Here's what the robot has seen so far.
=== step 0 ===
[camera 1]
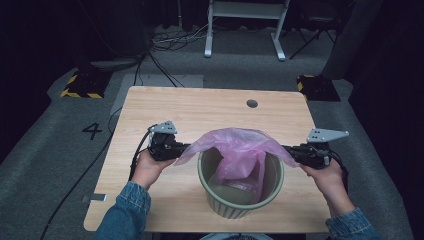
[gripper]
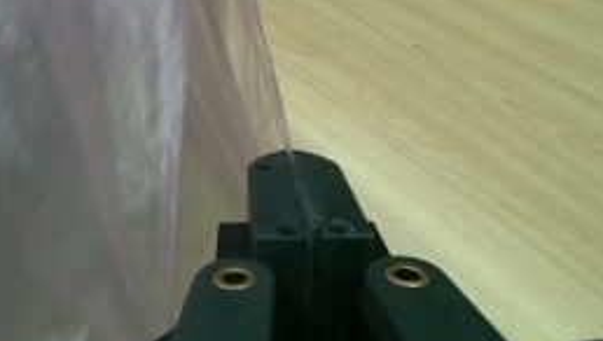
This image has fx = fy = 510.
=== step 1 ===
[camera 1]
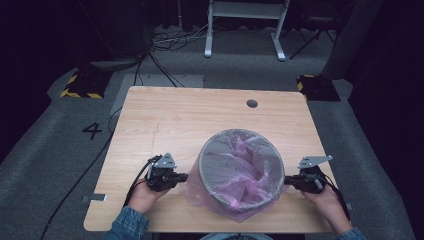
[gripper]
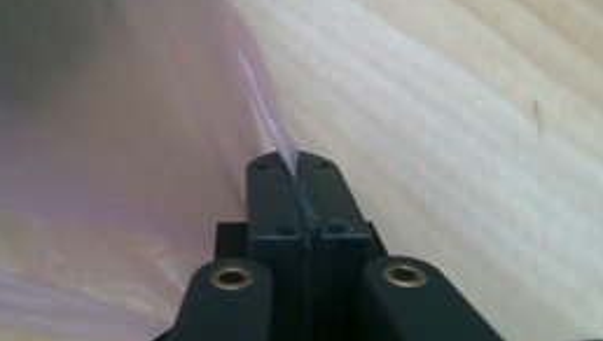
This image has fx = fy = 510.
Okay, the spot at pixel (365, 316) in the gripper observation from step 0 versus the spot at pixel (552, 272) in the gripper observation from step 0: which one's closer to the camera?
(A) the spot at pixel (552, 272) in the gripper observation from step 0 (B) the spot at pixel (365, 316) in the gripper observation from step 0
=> (B)
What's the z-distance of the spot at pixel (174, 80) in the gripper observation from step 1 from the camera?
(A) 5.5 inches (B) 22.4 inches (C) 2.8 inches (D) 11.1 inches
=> (A)
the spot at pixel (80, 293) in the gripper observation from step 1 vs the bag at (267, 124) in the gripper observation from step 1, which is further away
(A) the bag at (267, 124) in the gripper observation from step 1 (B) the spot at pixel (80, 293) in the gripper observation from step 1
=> (A)
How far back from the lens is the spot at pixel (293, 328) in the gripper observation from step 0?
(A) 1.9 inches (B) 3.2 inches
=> (B)
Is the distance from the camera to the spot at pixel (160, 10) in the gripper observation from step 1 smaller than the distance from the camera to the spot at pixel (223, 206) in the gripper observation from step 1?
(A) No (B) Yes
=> (A)
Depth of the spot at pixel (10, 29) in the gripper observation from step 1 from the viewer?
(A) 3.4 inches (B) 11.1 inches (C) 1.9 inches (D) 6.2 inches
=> (D)
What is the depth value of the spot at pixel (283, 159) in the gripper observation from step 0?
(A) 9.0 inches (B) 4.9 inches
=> (B)
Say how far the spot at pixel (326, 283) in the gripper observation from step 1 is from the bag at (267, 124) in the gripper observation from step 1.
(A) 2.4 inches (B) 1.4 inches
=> (A)
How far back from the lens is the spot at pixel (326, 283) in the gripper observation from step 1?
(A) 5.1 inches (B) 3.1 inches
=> (B)
